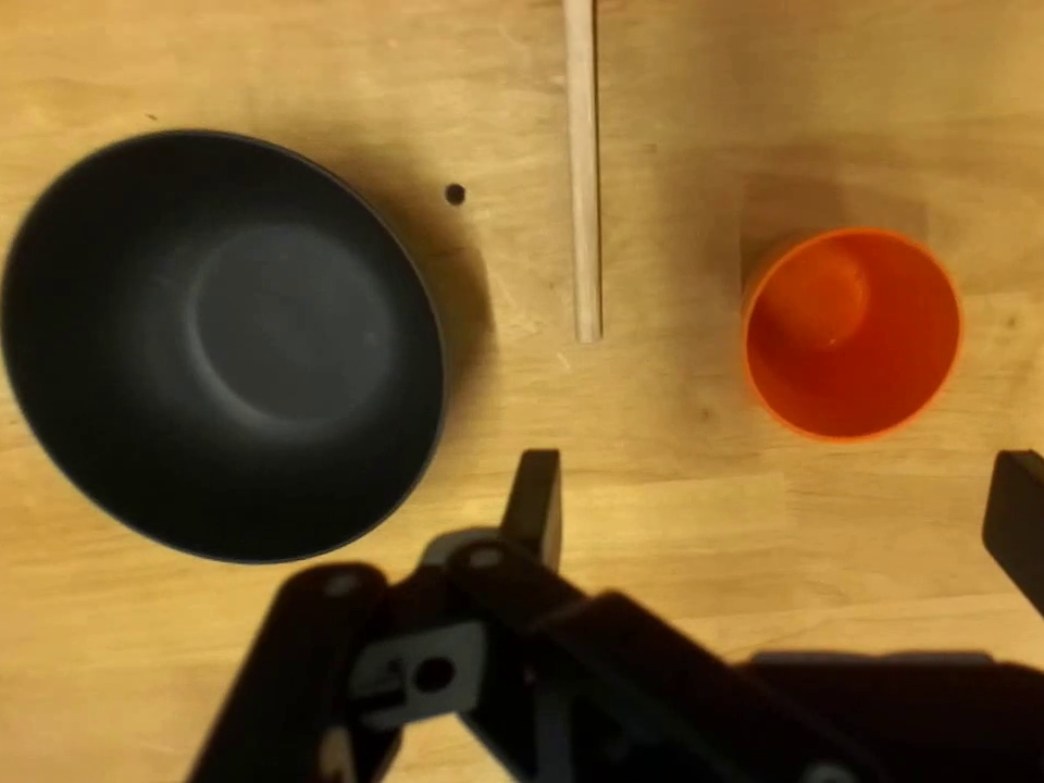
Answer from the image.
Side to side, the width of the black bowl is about 16.6cm.
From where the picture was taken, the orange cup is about 34.6cm away.
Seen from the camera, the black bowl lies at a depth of 36.7cm.
